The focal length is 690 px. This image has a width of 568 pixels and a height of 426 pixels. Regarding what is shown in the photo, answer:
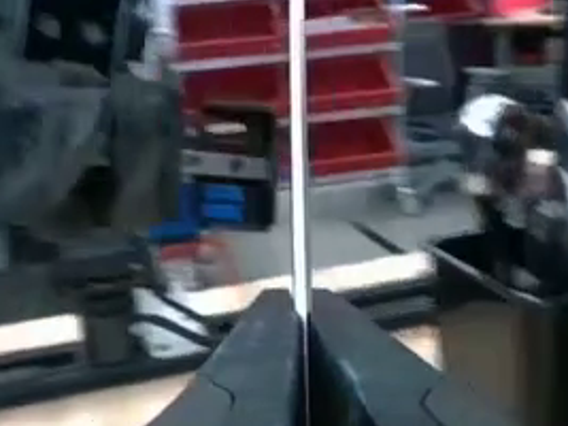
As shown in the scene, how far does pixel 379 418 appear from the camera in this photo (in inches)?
2.66

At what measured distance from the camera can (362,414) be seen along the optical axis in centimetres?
7.2

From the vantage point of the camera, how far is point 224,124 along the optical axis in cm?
31.2

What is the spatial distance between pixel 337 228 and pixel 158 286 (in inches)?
119.70

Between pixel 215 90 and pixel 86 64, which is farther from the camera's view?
pixel 215 90

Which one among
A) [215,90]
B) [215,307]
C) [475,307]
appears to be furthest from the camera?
[215,90]

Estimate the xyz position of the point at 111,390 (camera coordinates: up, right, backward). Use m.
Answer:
(-0.153, -0.149, -0.587)

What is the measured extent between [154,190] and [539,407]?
0.616 ft

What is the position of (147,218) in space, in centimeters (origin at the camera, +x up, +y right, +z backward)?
(-0.2, -5.2, -25.6)

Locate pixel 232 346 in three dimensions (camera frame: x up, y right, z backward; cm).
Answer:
(-1.6, -0.6, -8.1)

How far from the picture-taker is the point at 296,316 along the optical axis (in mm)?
94

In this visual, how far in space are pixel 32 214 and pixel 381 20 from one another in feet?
11.669

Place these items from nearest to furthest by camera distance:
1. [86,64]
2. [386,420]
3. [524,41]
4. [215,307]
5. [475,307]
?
[386,420] < [86,64] < [475,307] < [215,307] < [524,41]

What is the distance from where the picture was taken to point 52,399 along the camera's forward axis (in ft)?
1.895

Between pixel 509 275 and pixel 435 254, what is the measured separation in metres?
0.042

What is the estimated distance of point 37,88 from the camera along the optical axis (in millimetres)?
236

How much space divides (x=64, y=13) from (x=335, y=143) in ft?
11.128

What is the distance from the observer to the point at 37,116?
0.755ft

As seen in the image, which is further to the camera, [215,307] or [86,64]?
[215,307]

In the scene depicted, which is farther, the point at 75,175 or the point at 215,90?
the point at 215,90

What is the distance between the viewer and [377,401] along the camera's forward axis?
70 millimetres

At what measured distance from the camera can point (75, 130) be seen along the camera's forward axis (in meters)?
0.229
